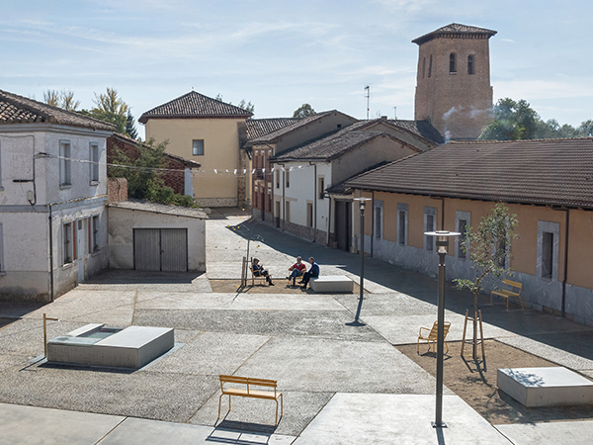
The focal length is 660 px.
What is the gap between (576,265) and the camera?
17.1m

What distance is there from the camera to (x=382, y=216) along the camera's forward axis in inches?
1135

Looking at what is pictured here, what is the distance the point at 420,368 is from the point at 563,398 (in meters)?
3.04

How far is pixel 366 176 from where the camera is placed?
31.2m

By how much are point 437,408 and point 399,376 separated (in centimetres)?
247

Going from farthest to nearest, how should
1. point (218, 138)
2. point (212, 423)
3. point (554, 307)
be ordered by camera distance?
point (218, 138), point (554, 307), point (212, 423)

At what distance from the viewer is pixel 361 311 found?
1889cm

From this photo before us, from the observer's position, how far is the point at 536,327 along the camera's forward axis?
54.4ft

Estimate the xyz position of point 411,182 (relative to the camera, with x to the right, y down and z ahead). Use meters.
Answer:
(4.60, -1.60, 26.12)

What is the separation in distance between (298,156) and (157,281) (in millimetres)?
17757

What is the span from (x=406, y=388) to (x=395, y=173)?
1795 cm

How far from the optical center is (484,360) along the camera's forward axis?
1375 centimetres

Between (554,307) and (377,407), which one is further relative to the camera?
(554,307)

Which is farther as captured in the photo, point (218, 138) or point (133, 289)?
point (218, 138)

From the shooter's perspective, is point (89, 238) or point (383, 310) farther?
point (89, 238)

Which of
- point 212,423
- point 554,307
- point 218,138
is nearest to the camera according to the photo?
point 212,423

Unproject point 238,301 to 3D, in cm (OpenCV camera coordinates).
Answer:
(-179, 243, 2036)

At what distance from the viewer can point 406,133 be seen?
4238 cm

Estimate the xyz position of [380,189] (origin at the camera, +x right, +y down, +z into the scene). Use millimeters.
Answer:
(3523, -1396, 27597)

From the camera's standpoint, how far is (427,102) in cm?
6356

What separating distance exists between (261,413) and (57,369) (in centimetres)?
496

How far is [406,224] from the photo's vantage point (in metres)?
26.8

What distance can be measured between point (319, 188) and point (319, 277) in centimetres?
1383
